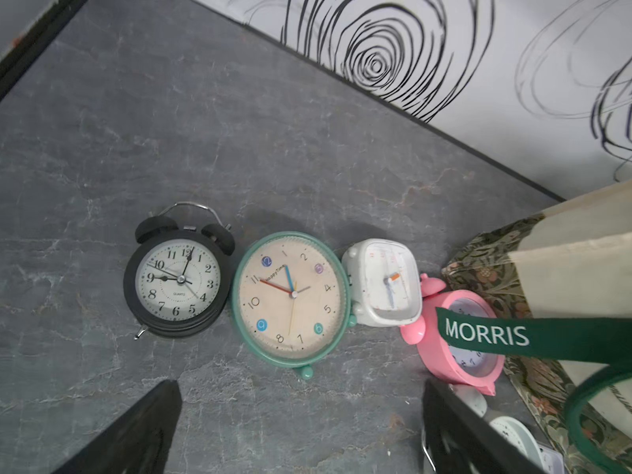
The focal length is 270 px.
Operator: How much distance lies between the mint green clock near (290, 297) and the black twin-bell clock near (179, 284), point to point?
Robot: ~10.4 cm.
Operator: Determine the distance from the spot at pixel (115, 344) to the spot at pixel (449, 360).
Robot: ~33.7 cm.
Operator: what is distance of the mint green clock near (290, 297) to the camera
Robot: ~26.5 cm.
